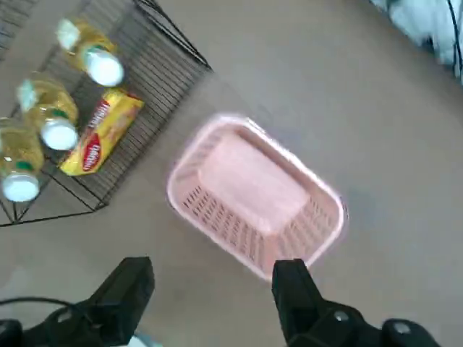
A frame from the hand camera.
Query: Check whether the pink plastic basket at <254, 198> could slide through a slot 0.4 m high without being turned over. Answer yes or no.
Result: yes
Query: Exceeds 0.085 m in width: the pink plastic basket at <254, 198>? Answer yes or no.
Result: yes
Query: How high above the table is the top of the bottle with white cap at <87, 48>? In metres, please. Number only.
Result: 0.265
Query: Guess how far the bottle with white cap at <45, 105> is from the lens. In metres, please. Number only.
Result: 0.402
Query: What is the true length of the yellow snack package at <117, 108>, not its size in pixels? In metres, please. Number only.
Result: 0.202
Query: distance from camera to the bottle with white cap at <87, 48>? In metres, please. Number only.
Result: 0.372
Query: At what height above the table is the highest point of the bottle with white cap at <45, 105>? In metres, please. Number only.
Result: 0.265
